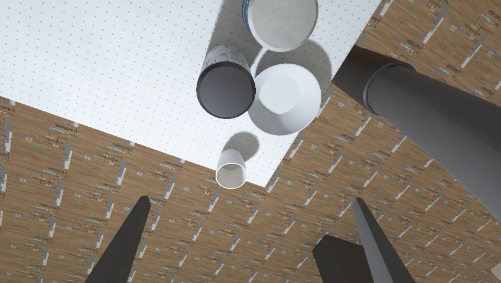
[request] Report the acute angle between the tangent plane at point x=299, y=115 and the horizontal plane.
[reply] Approx. 54 deg.
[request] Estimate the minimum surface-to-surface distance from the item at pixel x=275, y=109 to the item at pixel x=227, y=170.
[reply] Approx. 60 millimetres.
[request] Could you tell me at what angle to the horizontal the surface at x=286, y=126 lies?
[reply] Approx. 57 deg.
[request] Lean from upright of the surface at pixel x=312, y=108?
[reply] Approx. 30 deg.
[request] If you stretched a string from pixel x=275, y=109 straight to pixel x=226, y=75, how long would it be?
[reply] Approx. 168 millimetres.
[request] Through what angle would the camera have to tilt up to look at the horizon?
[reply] Approx. 61 deg.
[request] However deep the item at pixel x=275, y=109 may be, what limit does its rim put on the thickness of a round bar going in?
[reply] Approx. 110 millimetres.
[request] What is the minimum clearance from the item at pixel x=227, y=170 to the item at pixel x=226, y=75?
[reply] Approx. 102 millimetres.
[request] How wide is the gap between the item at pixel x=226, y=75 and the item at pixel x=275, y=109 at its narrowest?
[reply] Approx. 5 millimetres.
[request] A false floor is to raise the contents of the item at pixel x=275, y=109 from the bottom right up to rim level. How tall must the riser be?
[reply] Approx. 34 millimetres.
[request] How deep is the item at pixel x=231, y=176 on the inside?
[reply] Approx. 47 millimetres.
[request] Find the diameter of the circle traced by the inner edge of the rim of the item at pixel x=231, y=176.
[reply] Approx. 49 millimetres.
